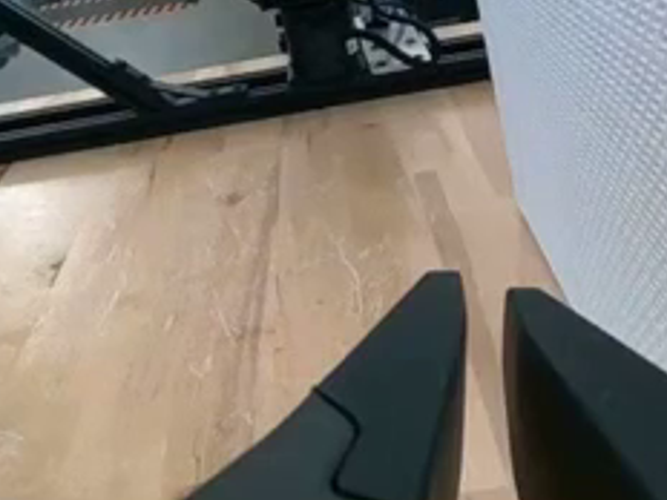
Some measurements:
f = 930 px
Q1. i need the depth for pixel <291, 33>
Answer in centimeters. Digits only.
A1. 74.5

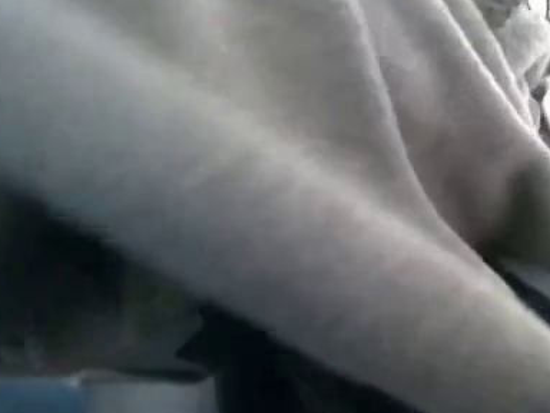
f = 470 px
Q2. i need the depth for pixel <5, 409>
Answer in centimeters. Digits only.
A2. 4.0

